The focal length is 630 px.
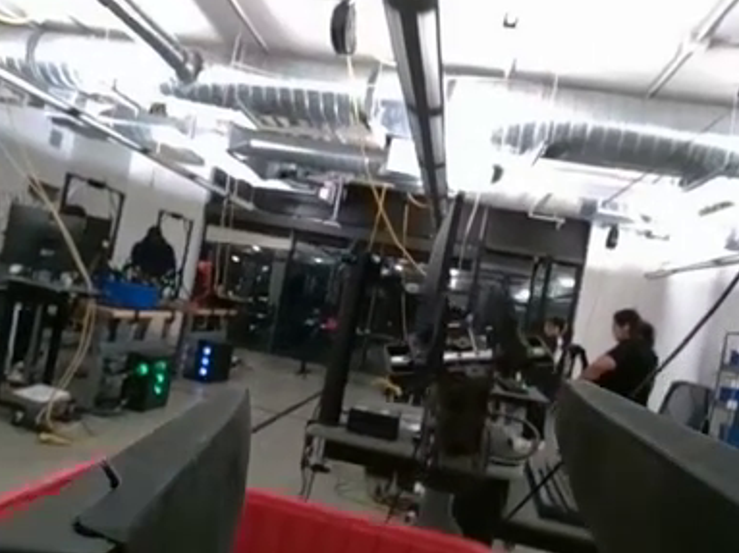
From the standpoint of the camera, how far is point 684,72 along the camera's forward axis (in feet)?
14.111

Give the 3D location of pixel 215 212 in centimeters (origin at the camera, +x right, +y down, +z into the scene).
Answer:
(-148.7, -60.8, 594.3)

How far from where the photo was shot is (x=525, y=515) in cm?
123.0

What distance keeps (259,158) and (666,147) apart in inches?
135.70

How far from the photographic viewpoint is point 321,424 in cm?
135.5

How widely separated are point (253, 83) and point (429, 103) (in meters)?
2.036

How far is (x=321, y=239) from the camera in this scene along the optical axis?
590.5 cm

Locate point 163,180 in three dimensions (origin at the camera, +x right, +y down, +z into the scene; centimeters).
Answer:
(-194.7, -90.5, 580.5)

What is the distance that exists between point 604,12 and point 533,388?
3.665m

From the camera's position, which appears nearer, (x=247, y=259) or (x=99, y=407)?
(x=99, y=407)

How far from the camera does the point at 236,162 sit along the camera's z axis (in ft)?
19.267

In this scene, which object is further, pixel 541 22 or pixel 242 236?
pixel 242 236

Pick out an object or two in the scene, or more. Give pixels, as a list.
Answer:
- person (624, 355)

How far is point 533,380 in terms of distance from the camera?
0.721 m

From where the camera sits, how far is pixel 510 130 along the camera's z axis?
15.152ft

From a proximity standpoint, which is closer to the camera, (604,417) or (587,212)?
(604,417)

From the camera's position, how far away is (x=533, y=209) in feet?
19.064

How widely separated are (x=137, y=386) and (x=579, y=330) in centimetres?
383.3
